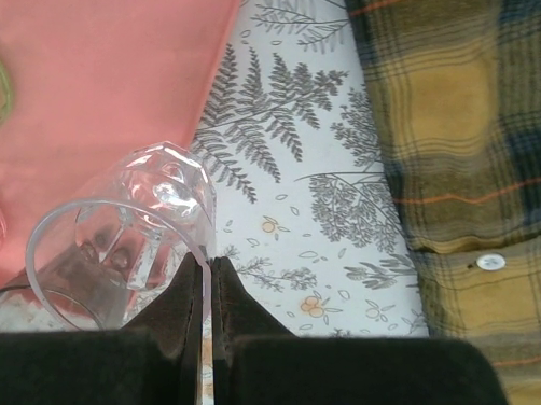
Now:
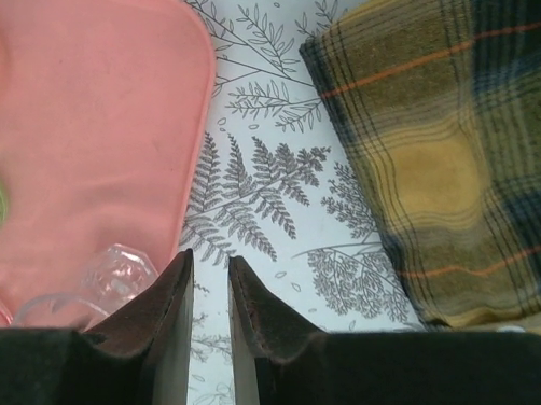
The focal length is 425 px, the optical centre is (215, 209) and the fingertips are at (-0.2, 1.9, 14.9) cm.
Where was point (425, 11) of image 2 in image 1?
out of view
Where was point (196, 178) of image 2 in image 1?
[212, 90]
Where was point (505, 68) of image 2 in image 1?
out of view
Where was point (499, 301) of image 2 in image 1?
[486, 230]
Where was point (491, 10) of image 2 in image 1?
out of view
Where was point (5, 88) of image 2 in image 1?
out of view
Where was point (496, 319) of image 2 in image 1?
[479, 247]
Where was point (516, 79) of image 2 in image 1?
out of view
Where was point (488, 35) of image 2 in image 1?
out of view
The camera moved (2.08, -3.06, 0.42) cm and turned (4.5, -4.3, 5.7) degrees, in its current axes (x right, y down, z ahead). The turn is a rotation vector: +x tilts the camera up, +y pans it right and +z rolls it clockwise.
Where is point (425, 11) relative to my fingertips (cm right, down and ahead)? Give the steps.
Match in image 1: out of view, so can't triangulate
Depth ~ 15.9 cm
Right of the camera = (x - centre x) * depth / focal length = (425 - 215) * 15.9 / 425 = 7.9 cm
Down from the camera = (y - centre y) * depth / focal length = (11 - 209) * 15.9 / 425 = -7.4 cm
From the fingertips = (right, down, depth) - fingertips = (7.9, -7.4, 15.9) - (-0.2, 1.9, 14.9) = (8.1, -9.3, 1.0) cm
If I closed now, would that point be between the fingertips? no
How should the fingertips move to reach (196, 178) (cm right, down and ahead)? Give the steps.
Match in image 1: (212, 90)
Lens distortion: small
Without the rotation = (212, 90) rotated by (-4.5, 4.3, -5.7) degrees = (234, 124)
Shift in y = 124 - 178 = -54 px
Pixels from centre = 124 - 209 = -85 px
Depth = (focal length * move down - pixels from centre * move ahead) / shift = (425 * (-3.06) - (-85) * 0.42) / (-54) = (-1300.5 - (-35.7)) / (-54) = -1264.8 / (-54) = 23.4 cm
Right of the camera = (x - centre x) * depth / focal length = (196 - 215) * 23.4 / 425 = -1.0 cm
Down from the camera = (y - centre y) * depth / focal length = (178 - 209) * 23.4 / 425 = -1.7 cm
From the fingertips = (right, down, depth) - fingertips = (-1.0, -1.7, 23.4) - (-0.2, 1.9, 14.9) = (-0.8, -3.6, 8.5) cm
If I closed now, would that point be between the fingertips? no
